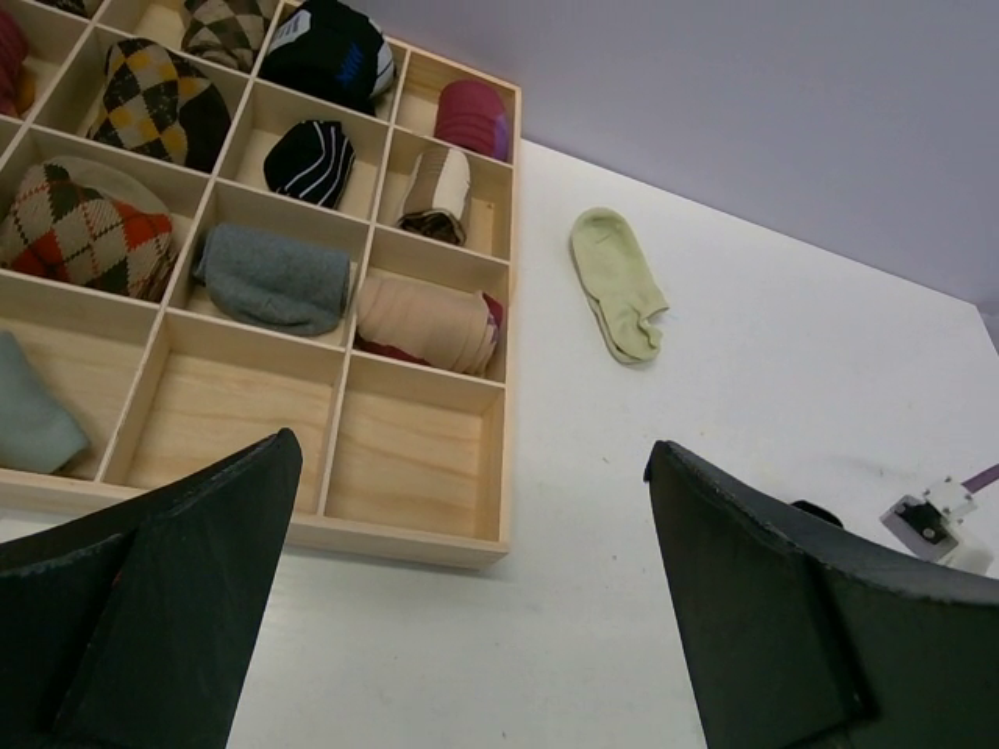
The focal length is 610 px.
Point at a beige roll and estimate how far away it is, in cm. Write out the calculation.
Location: (425, 322)
Endpoints: (357, 308), (497, 338)
Size in pixels = sqrt((497 - 357)^2 + (338 - 308)^2) = 143 px
Physical size ≈ 9.8 cm
Distance = focal length * physical size / size in pixels = 610 * 9.8 / 143 = 41.8 cm
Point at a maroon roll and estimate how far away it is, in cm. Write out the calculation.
Location: (472, 117)
Endpoints: (438, 103), (511, 128)
Size in pixels = sqrt((511 - 438)^2 + (128 - 103)^2) = 77 px
Physical size ≈ 6.8 cm
Distance = focal length * physical size / size in pixels = 610 * 6.8 / 77 = 53.9 cm
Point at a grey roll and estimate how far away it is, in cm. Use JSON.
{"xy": [278, 276], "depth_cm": 40.6}
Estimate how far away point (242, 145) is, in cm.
47.0
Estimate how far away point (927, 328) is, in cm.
75.3
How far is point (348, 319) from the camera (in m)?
0.413
